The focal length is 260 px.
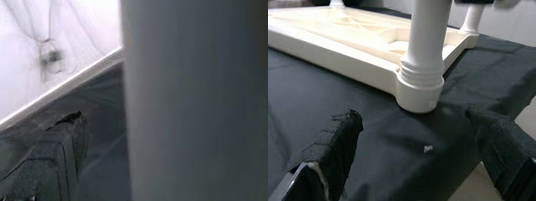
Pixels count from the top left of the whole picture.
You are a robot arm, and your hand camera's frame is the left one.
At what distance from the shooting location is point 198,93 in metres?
0.044

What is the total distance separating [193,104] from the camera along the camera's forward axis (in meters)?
0.046

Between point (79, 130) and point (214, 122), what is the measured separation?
60 mm

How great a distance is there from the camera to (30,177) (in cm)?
6.8

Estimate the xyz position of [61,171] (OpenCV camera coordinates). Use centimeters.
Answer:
(-2.1, 2.1, 7.6)

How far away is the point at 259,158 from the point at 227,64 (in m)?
0.017

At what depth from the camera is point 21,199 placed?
6.2 centimetres

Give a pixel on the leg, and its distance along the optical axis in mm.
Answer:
[226,98], 42 mm

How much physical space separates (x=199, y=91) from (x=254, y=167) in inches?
0.65

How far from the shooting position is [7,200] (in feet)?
0.207

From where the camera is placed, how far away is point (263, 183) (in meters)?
0.045

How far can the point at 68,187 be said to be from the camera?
7.8 centimetres

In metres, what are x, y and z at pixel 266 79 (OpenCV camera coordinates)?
(0.020, -0.003, 0.039)

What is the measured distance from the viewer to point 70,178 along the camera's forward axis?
8.0 centimetres
